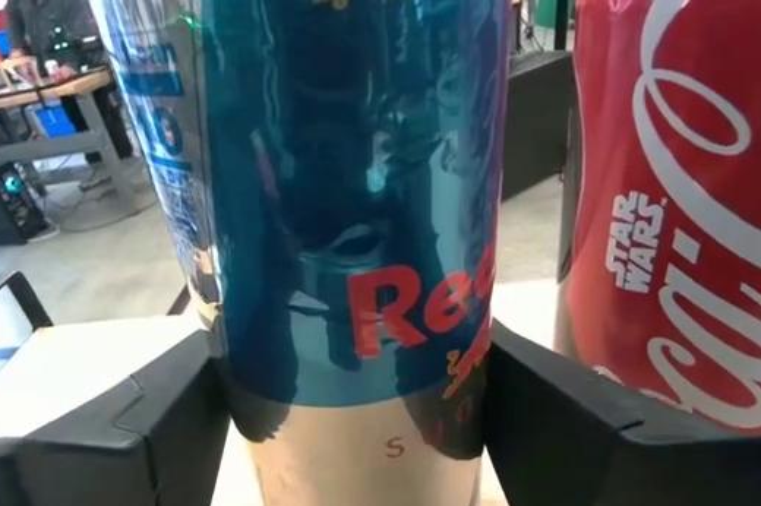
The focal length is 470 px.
### Suppose the image is rotated so its right edge becomes the top edge. Would the blue can at (347, 220) be below or above the red can at (684, 205)?
below

### Suppose each object is pasted where the other one was. Is the red can at (684, 205) now to the left or right of the blue can at (347, 220)?
left

